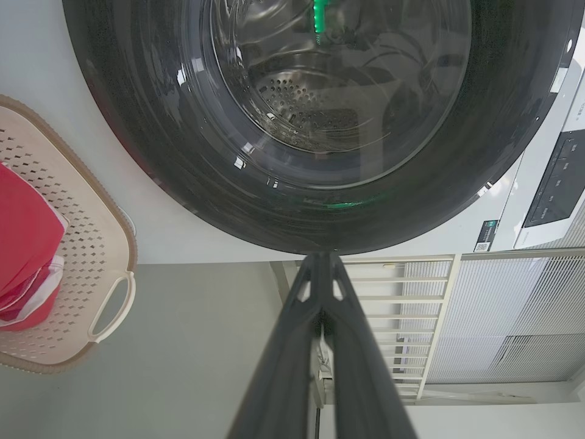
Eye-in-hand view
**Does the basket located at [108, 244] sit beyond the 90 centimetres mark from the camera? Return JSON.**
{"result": false}

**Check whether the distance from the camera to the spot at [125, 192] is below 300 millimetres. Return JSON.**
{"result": false}

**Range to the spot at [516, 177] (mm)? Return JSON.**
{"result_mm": 343}

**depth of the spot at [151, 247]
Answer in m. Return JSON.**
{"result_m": 0.505}

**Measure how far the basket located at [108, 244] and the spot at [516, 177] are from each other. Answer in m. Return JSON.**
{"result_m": 0.586}

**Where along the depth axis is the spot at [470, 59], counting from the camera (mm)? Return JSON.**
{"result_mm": 299}

